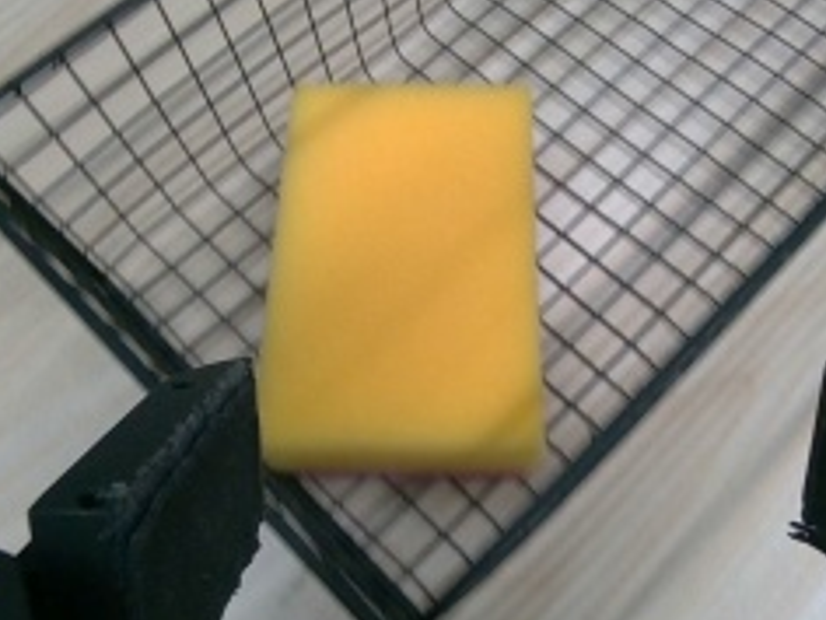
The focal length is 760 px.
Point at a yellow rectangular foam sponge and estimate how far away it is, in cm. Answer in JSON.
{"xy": [400, 359], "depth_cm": 18.3}
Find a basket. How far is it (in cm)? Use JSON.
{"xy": [733, 61], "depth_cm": 25.3}
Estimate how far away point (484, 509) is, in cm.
20.5
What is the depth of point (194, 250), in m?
0.23
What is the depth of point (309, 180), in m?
0.20
